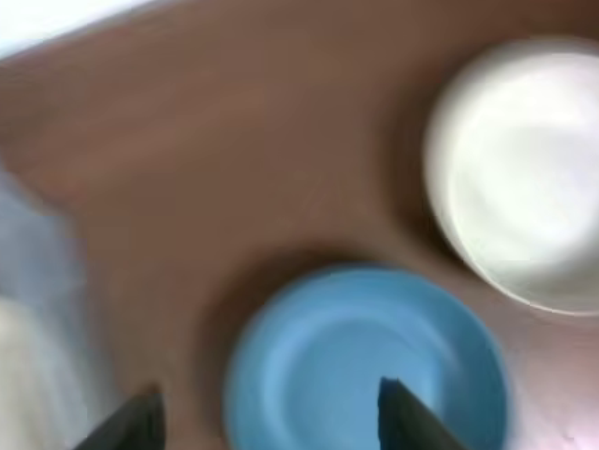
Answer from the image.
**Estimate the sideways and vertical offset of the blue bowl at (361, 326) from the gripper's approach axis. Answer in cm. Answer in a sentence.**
The alignment correction needed for the blue bowl at (361, 326) in the gripper frame is 8.0 centimetres to the right and 14.1 centimetres down.

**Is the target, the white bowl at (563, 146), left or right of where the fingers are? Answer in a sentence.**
With respect to the fingers, the white bowl at (563, 146) is located on the right.

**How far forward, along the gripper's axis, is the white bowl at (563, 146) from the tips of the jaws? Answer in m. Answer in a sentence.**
In the pointing direction, the distance still to close between the jaws and the white bowl at (563, 146) is 0.307 metres.

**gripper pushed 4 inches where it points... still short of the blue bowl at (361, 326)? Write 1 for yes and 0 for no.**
1

